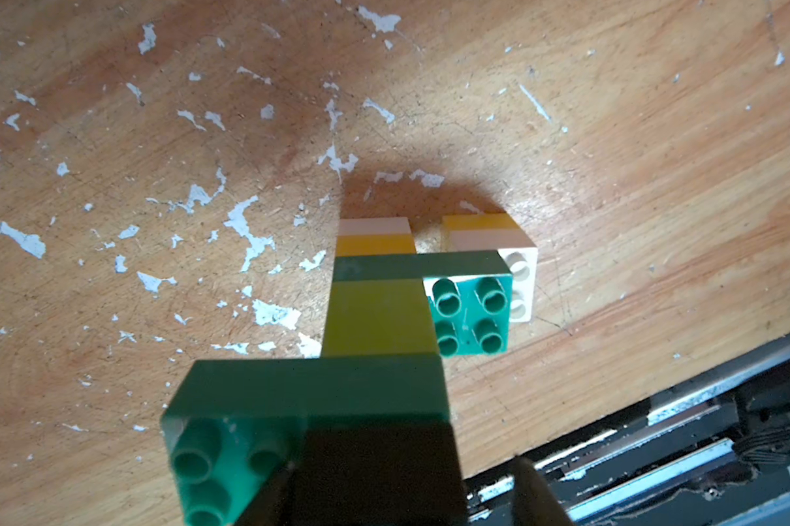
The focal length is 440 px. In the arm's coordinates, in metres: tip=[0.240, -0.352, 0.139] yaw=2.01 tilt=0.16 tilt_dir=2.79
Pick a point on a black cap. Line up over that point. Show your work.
Black cap: pixel (377, 478)
Going straight down, the gripper lands at: (398, 484)
Gap right in the image ≈ -0.005 m
Gap up in the image ≈ 0.013 m
Image right, in the arm's axes = (cos(yaw), sin(yaw)) = (cos(2.01), sin(2.01)) = (-0.425, 0.905)
Image up, in the arm's axes = (-sin(yaw), cos(yaw)) = (-0.905, -0.425)
Move = gap right · image right + gap up · image up = -0.005 · (-0.425, 0.905) + 0.013 · (-0.905, -0.425) = (-0.010, -0.010) m
New position = tip + move = (0.240, -0.352) + (-0.010, -0.010) = (0.230, -0.362) m
Distance to move = √((-0.010)² + (-0.010)²) = 0.014 m
Lined up before the move (within 0.02 m)? 0.014 < 0.02, so yes
